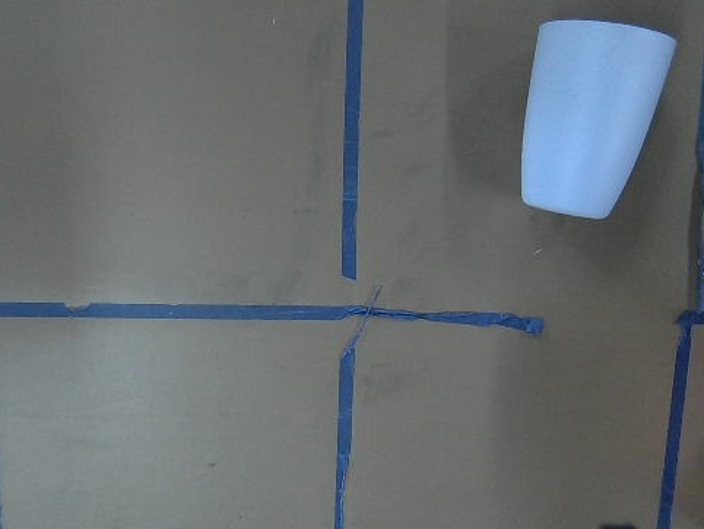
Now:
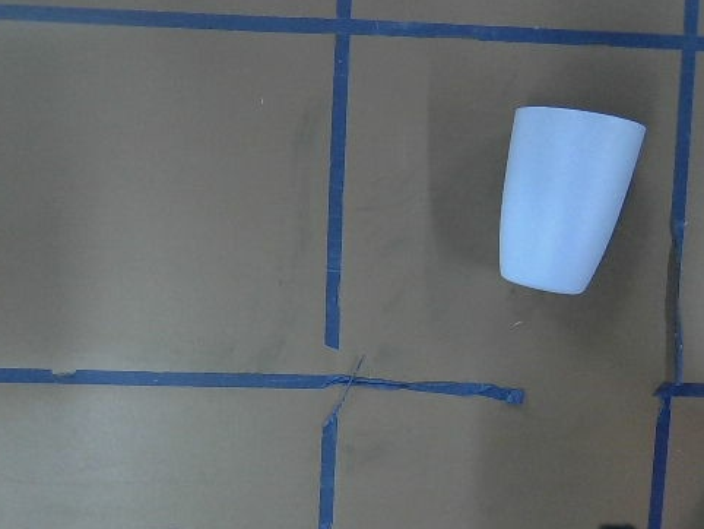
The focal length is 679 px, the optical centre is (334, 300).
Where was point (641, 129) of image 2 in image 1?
[671, 42]
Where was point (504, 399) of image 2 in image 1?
[523, 329]
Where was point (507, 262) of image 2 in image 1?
[529, 186]
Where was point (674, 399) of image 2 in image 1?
[694, 328]
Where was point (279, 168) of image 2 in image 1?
[293, 92]
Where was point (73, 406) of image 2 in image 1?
[88, 340]
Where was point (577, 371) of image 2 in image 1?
[597, 300]
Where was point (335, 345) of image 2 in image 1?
[352, 276]
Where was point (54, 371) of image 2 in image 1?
[68, 305]
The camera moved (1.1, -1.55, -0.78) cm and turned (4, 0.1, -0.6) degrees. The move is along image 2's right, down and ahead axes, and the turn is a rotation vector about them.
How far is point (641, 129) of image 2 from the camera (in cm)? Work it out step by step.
Match in image 1: (671, 42)
Lens distortion: small
With the camera's turn undone = (671, 42) rotated by (-4, -0.1, 0.6) degrees = (664, 99)
Shift in y = 99 - 129 = -30 px
Pixels from centre = 99 - 300 = -201 px
Depth = (focal length * move down - pixels from centre * move ahead) / shift = (679 * (-1.55) - (-201) * (-0.78)) / (-30) = (-1052.45 - 156.78) / (-30) = -1209.23 / (-30) = 40.3 cm
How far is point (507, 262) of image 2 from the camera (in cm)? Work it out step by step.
Match in image 1: (529, 186)
Lens distortion: small
With the camera's turn undone = (529, 186) rotated by (-4, -0.1, 0.6) degrees = (527, 236)
Shift in y = 236 - 262 = -26 px
Pixels from centre = 236 - 300 = -64 px
Depth = (focal length * move down - pixels from centre * move ahead) / shift = (679 * (-1.55) - (-64) * (-0.78)) / (-26) = (-1052.45 - 49.92) / (-26) = -1102.37 / (-26) = 42.4 cm
